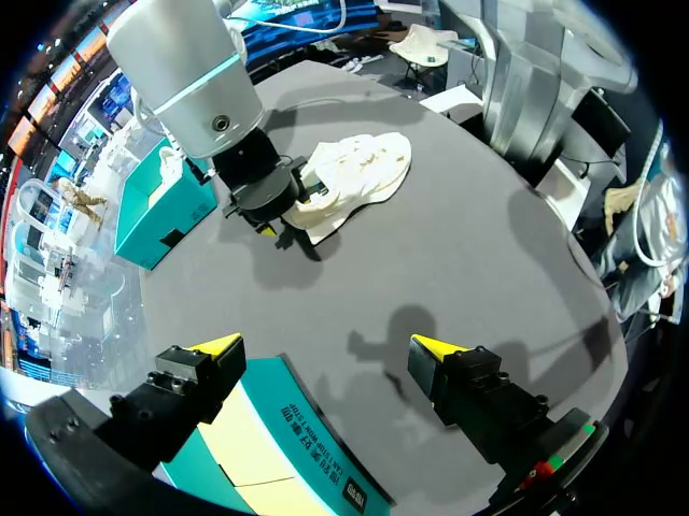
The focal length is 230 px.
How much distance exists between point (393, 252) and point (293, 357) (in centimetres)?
24.4

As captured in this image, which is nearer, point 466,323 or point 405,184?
point 466,323

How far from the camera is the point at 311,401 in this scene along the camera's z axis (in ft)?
1.04

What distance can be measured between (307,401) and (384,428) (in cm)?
13.2

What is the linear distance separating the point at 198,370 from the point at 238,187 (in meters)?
0.22

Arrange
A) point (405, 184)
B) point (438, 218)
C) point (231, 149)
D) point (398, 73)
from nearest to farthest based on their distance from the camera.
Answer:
point (231, 149)
point (438, 218)
point (405, 184)
point (398, 73)

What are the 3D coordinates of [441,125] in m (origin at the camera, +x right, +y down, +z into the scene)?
(0.260, -0.328, 0.453)

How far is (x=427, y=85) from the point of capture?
1618 millimetres

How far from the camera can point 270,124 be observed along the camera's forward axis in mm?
590

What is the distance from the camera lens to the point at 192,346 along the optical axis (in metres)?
0.39

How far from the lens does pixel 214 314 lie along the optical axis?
40.9 cm

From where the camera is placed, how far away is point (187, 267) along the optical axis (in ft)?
1.54

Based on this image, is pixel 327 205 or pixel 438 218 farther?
pixel 438 218

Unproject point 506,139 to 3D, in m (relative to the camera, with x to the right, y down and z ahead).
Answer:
(0.590, -0.412, 0.549)

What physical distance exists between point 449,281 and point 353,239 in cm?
18.0

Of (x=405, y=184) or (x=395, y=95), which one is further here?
(x=395, y=95)

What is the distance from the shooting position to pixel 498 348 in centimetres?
27.8

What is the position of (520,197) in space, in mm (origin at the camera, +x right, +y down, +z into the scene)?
(382, -125, 349)

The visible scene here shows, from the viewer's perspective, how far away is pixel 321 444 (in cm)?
24.3

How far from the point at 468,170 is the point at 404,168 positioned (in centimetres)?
15.2

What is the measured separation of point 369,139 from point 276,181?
0.23m

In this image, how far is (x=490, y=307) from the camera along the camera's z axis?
1.000 feet

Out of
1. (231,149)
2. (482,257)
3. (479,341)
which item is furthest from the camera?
(482,257)
